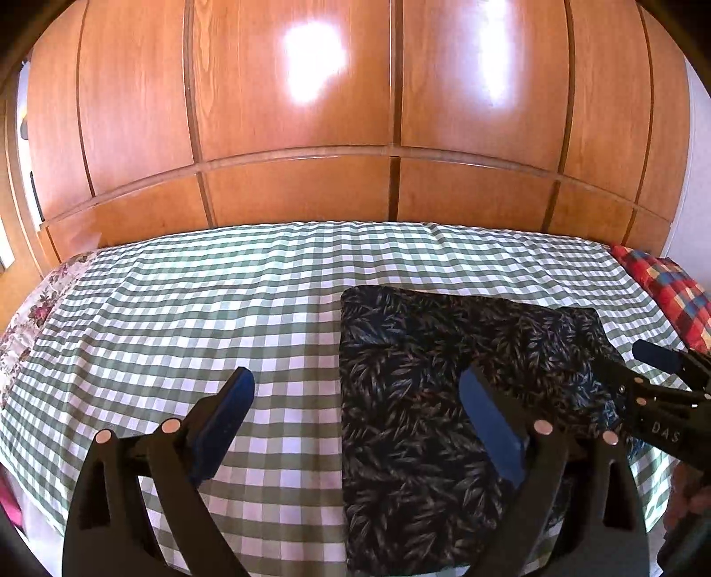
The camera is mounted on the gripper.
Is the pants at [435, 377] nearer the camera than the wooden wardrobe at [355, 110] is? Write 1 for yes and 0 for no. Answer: 1
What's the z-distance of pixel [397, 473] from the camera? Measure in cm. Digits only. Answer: 13.5
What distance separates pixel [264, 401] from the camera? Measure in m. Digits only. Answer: 0.225
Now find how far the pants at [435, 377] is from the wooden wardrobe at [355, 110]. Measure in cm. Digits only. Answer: 45.1
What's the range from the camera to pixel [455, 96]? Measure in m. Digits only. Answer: 0.377
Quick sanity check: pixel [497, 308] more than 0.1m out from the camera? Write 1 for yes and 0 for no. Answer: 1
